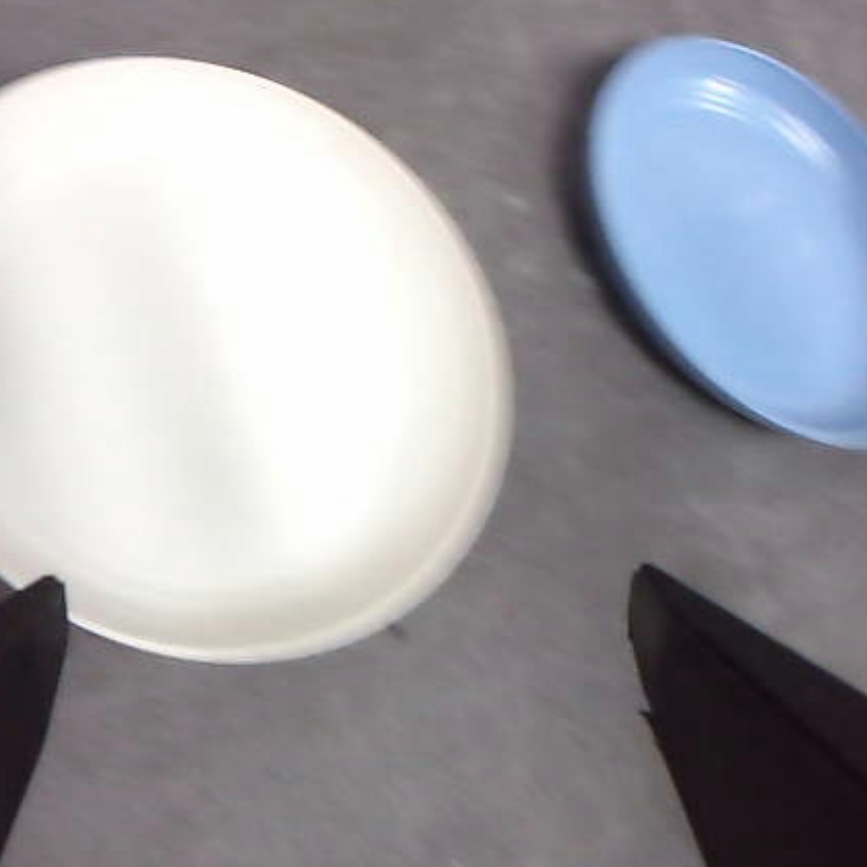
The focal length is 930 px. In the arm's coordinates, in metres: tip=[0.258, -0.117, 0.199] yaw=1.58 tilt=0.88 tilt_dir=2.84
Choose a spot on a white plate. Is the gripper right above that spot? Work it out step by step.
White plate: pixel (193, 372)
Where the gripper would land: (143, 733)
Error right in the picture ≈ 0.004 m
Error up in the picture ≈ 0.113 m
Picture right, in the arm's axes = (cos(yaw), sin(yaw)) = (cos(1.58), sin(1.58)) = (-0.009, 1.000)
Picture up, in the arm's axes = (-sin(yaw), cos(yaw)) = (-1.000, -0.009)
Move = error right × picture right + error up × picture up = 0.004 × (-0.009, 1.000) + 0.113 × (-1.000, -0.009) = (-0.113, 0.003) m
Target = tip + move = (0.258, -0.117) + (-0.113, 0.003) = (0.145, -0.114) m
Distance to move = √((-0.113)² + 0.003²) = 0.113 m
Lined up (within 0.02 m)? 0.113 ≥ 0.02, so no
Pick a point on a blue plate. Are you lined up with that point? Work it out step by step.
Blue plate: pixel (775, 252)
Where the gripper would land: (143, 733)
Error right in the picture ≈ 0.280 m
Error up in the picture ≈ 0.225 m
Picture right, in the arm's axes = (cos(yaw), sin(yaw)) = (cos(1.58), sin(1.58)) = (-0.009, 1.000)
Picture up, in the arm's axes = (-sin(yaw), cos(yaw)) = (-1.000, -0.009)
Move = error right × picture right + error up × picture up = 0.280 × (-0.009, 1.000) + 0.225 × (-1.000, -0.009) = (-0.228, 0.278) m
Target = tip + move = (0.258, -0.117) + (-0.228, 0.278) = (0.030, 0.161) m
Distance to move = √((-0.228)² + 0.278²) = 0.360 m
Lined up (within 0.02 m)? 0.360 ≥ 0.02, so no
